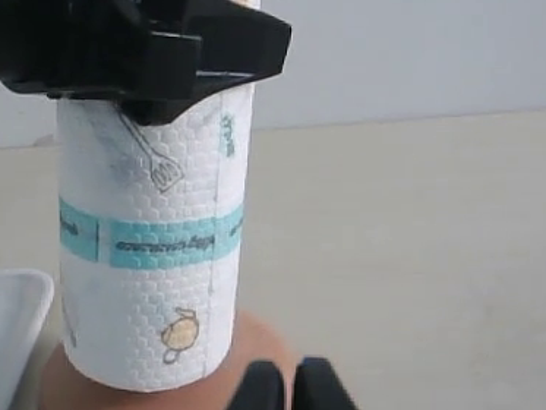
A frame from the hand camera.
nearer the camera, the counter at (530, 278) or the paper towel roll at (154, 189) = paper towel roll
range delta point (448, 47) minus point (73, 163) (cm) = 36.6
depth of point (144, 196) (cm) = 27.6
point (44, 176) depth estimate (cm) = 64.4
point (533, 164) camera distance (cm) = 58.8
